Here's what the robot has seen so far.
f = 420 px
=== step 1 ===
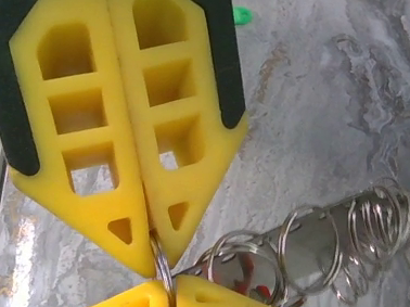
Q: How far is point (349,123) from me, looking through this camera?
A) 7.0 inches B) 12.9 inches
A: B) 12.9 inches
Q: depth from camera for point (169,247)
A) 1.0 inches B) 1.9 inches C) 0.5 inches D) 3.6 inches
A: D) 3.6 inches
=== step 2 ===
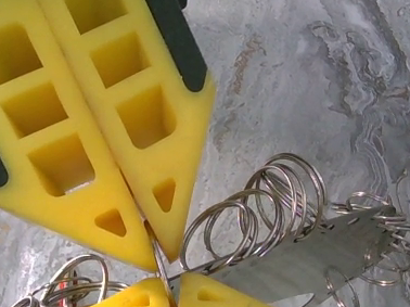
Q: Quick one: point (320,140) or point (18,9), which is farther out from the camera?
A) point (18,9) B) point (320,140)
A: B) point (320,140)
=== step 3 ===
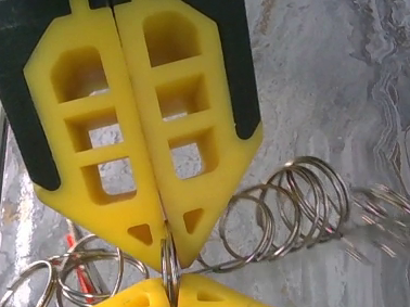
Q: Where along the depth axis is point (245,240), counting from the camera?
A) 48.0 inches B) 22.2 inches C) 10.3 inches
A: C) 10.3 inches
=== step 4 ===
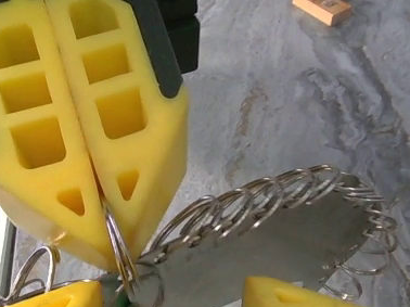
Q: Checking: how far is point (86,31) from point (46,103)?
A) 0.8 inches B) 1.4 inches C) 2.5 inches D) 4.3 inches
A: A) 0.8 inches
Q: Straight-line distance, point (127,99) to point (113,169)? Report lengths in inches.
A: 0.7 inches
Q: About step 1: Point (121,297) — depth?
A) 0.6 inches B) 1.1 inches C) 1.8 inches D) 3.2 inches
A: D) 3.2 inches
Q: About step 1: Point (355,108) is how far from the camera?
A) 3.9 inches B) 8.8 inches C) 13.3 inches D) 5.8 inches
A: C) 13.3 inches
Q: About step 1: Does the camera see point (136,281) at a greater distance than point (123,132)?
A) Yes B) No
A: A) Yes
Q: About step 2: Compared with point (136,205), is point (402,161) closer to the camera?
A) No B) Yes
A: A) No
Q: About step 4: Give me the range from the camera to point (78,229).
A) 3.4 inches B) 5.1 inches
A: A) 3.4 inches
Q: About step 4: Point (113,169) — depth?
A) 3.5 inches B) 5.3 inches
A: A) 3.5 inches
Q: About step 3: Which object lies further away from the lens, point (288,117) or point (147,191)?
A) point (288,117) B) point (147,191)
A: A) point (288,117)
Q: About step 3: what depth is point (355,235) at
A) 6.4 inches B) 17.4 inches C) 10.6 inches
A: C) 10.6 inches
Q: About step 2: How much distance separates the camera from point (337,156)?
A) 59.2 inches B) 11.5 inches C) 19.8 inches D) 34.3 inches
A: B) 11.5 inches
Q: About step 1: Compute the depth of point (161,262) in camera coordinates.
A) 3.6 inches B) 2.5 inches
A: A) 3.6 inches
